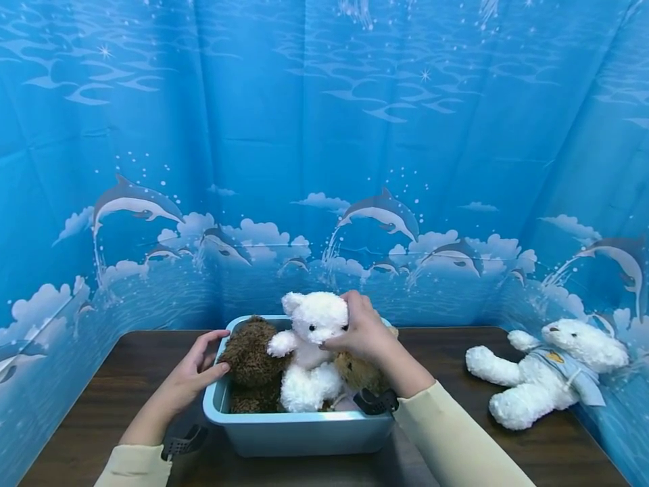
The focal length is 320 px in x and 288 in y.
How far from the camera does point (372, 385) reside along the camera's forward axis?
498mm

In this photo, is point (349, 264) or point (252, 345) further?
point (349, 264)

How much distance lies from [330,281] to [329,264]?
0.055m

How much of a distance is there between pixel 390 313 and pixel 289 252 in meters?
0.345

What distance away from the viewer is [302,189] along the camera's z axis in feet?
2.301

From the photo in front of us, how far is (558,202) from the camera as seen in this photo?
69.5 cm

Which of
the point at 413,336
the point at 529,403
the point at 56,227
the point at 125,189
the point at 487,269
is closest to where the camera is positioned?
the point at 56,227

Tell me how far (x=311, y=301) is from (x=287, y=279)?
0.279m

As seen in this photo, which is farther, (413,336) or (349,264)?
(413,336)

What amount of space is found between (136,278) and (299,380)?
1.616ft

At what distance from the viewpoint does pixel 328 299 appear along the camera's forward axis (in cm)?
55.8

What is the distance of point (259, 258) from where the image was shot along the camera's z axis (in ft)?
2.565

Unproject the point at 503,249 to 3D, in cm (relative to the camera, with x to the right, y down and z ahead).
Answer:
(42.9, 1.7, 76.0)

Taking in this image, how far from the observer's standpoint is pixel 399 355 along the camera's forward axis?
436 millimetres

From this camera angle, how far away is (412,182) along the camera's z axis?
2.236 feet

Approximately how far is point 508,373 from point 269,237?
2.026ft

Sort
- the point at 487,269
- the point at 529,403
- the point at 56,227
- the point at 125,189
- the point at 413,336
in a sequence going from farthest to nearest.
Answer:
the point at 413,336 > the point at 487,269 > the point at 125,189 > the point at 529,403 > the point at 56,227

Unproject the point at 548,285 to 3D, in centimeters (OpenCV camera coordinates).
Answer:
(54.0, 11.2, 76.2)

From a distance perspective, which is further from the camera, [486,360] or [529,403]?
[486,360]

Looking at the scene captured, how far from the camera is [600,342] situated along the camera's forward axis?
594 millimetres

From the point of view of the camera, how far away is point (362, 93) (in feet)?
1.941

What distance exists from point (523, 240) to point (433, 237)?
226 millimetres

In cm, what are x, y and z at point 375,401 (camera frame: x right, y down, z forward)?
(7.1, 24.4, 44.4)
